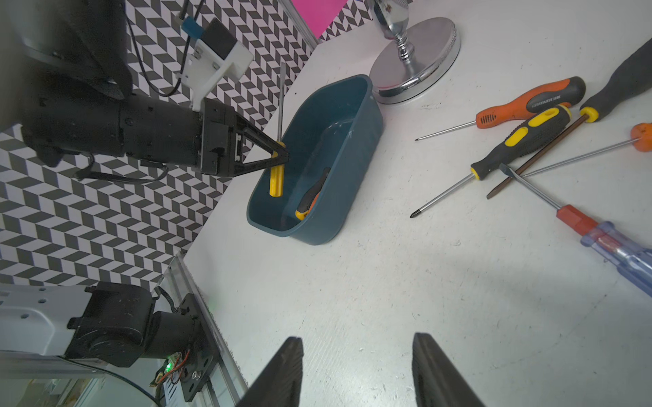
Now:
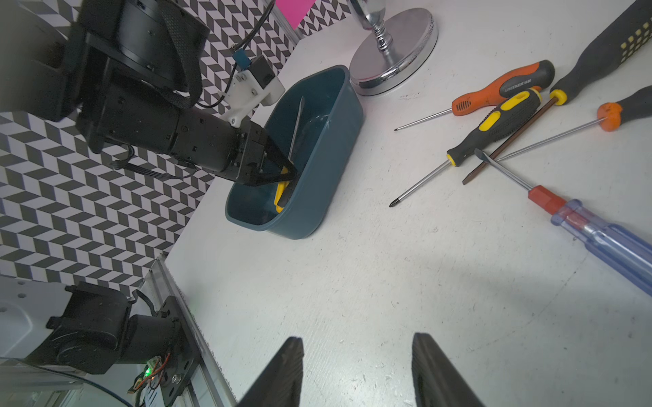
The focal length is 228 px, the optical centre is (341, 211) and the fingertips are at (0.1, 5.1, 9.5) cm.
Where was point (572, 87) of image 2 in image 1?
[604, 105]
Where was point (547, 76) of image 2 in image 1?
[577, 92]
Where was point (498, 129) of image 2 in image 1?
[525, 145]
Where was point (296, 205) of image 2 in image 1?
[317, 213]
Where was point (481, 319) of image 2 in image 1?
[505, 336]
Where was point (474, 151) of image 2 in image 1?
[499, 166]
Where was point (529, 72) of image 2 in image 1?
[558, 89]
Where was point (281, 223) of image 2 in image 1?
[303, 229]
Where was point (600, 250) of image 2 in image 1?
[634, 275]
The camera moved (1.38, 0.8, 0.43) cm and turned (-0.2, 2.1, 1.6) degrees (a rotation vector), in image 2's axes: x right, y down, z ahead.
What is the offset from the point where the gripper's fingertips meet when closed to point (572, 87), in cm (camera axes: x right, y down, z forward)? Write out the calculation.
In image 1: (604, 105)
Lens distortion: small, but non-square pixels can throw off triangulation
Estimated depth ≈ 17.9 cm
Right of the camera ≈ 18.2 cm
Down from the camera ≈ -9.2 cm
Offset = (right, down, depth) − fingertips = (18.2, -9.2, 17.9) − (0.1, 5.1, 9.5) = (18.1, -14.3, 8.4) cm
Between the fingers? no
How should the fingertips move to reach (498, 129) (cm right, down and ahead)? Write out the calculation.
In image 1: (525, 145)
Lens distortion: small
Corrected for the turn = (525, 145) rotated by (0.2, -2.1, -1.6) degrees = (510, 141)
Parallax in x = 510 − 498 = 12 px
Pixels from centre = 510 − 341 = 169 px
Depth = (focal length × move right − pixels from centre × move ahead) ÷ parallax = (228 × 1.38 − 169 × 0.43) ÷ 12 = (314.64 − 72.67) ÷ 12 = 241.97 ÷ 12 = 20.2 cm
Right of the camera ≈ 13.9 cm
Down from the camera ≈ -6.9 cm
Offset = (right, down, depth) − fingertips = (13.9, -6.9, 20.2) − (0.1, 5.1, 9.5) = (13.8, -12.0, 10.7) cm
Between the fingers? no
